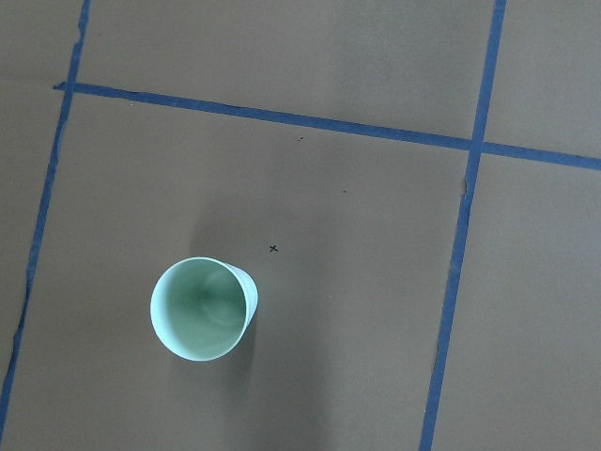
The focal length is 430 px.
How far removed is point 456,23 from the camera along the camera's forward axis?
1.322 ft

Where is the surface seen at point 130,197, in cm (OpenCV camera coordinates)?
(-16.8, -2.6, 42.5)

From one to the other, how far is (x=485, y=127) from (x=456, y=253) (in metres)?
0.117

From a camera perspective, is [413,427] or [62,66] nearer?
[413,427]

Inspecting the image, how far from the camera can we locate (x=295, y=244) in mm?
406

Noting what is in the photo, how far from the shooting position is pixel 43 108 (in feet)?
1.441

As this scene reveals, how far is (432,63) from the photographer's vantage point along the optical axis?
0.403 m

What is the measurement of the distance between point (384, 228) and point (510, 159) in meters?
0.128

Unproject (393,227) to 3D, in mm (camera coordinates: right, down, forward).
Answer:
(84, 3, 398)

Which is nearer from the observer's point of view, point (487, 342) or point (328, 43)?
point (487, 342)

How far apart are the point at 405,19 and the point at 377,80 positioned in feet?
0.208

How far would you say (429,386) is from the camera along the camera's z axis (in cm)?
38.6

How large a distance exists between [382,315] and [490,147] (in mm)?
180

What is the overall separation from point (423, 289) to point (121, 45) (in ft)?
1.240

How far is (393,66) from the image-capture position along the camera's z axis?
40.6 centimetres

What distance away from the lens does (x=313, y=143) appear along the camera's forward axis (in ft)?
1.344

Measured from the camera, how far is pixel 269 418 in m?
0.398

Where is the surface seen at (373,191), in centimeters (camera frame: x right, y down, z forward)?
(6.6, -3.0, 40.1)

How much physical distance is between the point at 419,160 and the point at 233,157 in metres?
0.175

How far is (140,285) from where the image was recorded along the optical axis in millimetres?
418

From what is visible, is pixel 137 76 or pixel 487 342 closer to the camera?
pixel 487 342
